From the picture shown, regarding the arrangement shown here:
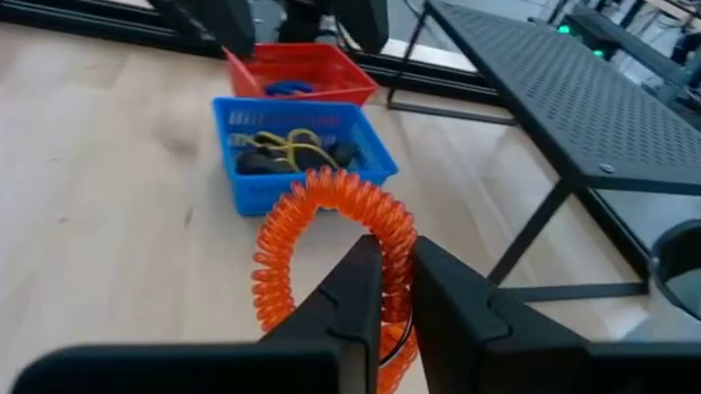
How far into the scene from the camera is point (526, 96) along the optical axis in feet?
1.166

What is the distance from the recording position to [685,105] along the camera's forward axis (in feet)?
9.970

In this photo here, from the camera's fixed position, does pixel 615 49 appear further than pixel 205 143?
Yes

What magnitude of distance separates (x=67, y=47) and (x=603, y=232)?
0.676 m

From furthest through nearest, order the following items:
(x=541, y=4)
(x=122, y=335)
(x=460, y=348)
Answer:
(x=541, y=4), (x=122, y=335), (x=460, y=348)

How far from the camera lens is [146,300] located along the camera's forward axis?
0.299 metres

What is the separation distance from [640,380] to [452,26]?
460 mm

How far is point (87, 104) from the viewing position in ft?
1.401

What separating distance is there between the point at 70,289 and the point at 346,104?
0.964 feet

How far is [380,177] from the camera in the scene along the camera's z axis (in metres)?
0.387

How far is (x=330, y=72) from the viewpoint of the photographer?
1.842 ft

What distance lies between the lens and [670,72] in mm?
2749

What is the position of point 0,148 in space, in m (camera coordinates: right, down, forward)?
(-0.292, -0.041, 0.358)

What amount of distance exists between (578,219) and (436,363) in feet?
1.694

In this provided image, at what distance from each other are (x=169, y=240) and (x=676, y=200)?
2.016ft

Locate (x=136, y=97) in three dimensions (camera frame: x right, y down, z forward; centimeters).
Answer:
(-22.9, -10.7, 45.6)

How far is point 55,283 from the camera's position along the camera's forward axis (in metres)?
0.290

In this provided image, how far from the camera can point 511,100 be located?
1.151 feet

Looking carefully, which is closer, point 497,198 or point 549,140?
point 549,140

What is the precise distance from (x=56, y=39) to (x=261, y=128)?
0.284 metres

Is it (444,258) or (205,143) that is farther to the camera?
(205,143)

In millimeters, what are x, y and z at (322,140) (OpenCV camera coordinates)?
(-30, -62, 466)

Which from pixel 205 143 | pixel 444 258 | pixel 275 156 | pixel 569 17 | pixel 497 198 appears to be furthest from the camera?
pixel 569 17
